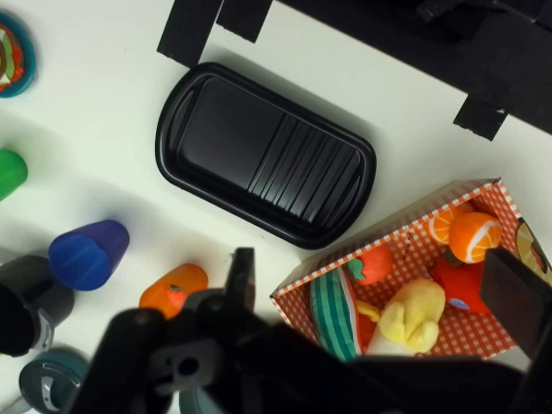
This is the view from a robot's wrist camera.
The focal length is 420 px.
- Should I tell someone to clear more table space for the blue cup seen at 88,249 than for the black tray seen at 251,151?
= no
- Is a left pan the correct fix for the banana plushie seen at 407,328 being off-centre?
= no
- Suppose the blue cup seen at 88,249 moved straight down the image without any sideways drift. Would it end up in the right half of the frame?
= no
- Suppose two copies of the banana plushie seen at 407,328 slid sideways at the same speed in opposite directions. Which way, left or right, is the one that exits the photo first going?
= right
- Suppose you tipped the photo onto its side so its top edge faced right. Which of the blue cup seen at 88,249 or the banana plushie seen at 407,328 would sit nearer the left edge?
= the banana plushie
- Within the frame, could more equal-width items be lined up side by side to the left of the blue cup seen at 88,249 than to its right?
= no
